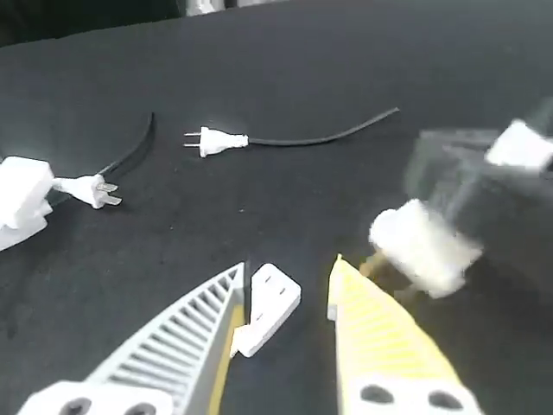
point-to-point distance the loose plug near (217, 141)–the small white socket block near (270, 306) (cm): 14.8
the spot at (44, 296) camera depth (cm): 22.7
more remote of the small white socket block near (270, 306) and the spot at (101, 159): spot at (101, 159)
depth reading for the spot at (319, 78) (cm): 38.4
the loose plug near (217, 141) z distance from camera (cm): 30.6
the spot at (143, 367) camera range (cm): 8.4
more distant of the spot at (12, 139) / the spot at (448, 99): spot at (448, 99)
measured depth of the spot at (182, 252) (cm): 24.6
